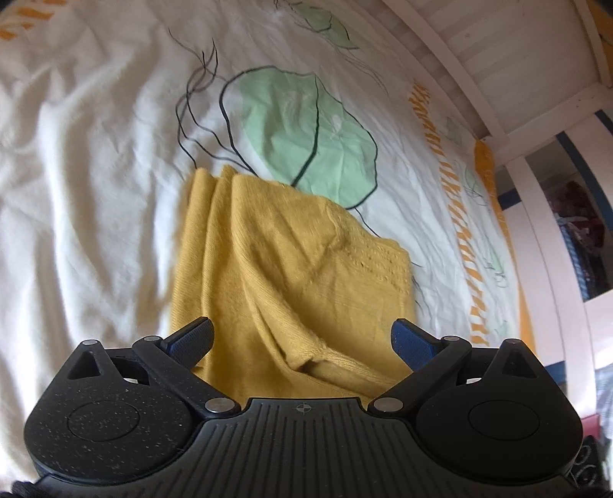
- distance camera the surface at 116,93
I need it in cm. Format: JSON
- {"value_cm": 16.8}
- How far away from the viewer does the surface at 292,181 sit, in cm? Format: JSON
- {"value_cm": 28.1}
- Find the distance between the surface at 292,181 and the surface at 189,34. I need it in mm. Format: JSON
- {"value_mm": 241}
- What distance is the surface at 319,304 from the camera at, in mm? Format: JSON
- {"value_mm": 200}
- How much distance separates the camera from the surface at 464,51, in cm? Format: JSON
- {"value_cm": 76.2}
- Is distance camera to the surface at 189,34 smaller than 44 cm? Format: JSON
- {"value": true}
